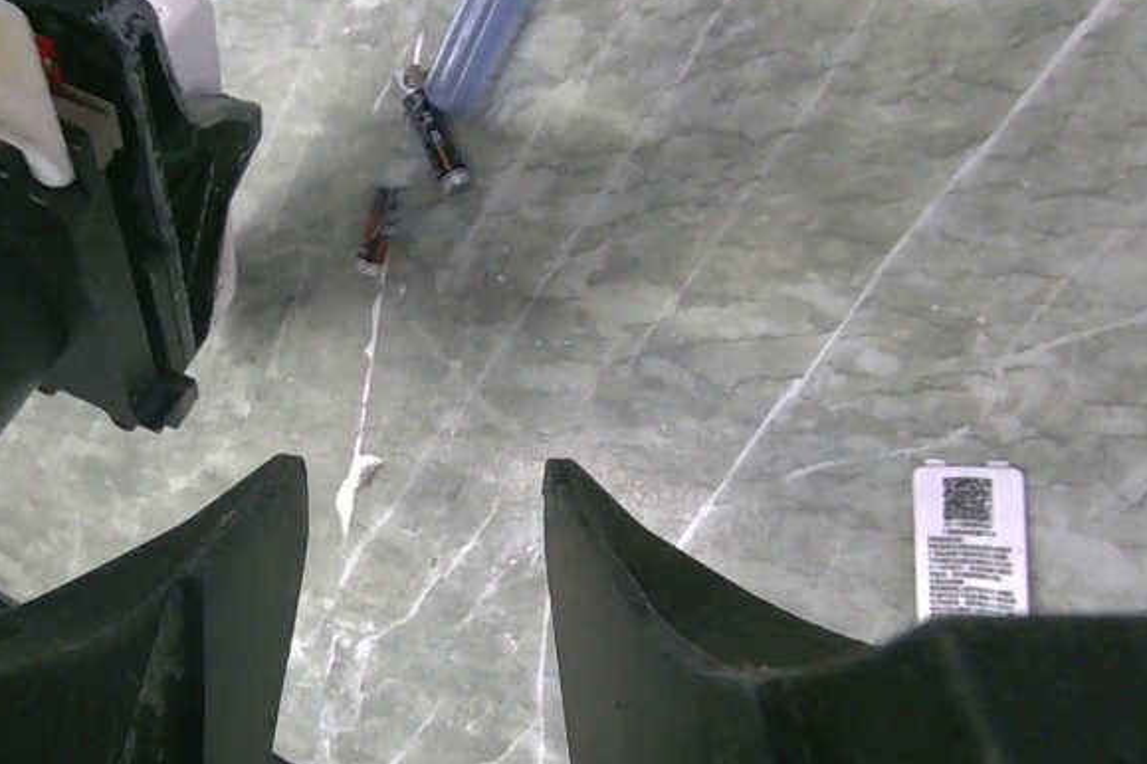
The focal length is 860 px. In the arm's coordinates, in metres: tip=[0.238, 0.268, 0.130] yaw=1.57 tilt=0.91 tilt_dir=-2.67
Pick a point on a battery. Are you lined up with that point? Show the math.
Battery: at (422, 111)
Spot straight below the gripper: (643, 393)
Error right in the image ≈ -0.067 m
Error up in the image ≈ 0.086 m
Image right, in the arm's axes = (cos(yaw), sin(yaw)) = (cos(1.57), sin(1.57)) = (0.001, 1.000)
Image up, in the arm's axes = (-sin(yaw), cos(yaw)) = (-1.000, 0.001)
Move = error right * image right + error up * image up = -0.067 * (0.001, 1.000) + 0.086 * (-1.000, 0.001) = (-0.086, -0.067) m
Target = tip + move = (0.238, 0.268) + (-0.086, -0.067) = (0.152, 0.201) m
Distance to move = sqrt((-0.086)^2 + (-0.067)^2) = 0.109 m
Lined up (within 0.02 m)? 0.109 >= 0.02, so no
